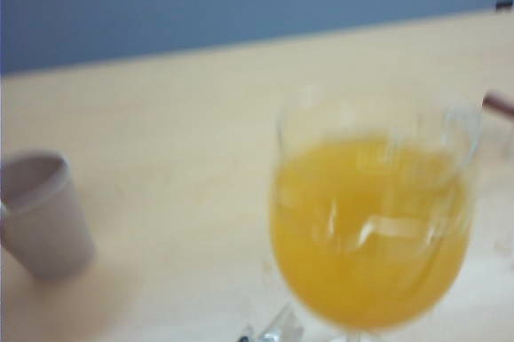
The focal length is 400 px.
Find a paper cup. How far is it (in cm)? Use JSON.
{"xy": [45, 214], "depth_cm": 29.4}
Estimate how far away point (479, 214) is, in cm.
36.8
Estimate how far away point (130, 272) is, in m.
0.34
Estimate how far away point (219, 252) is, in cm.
34.7
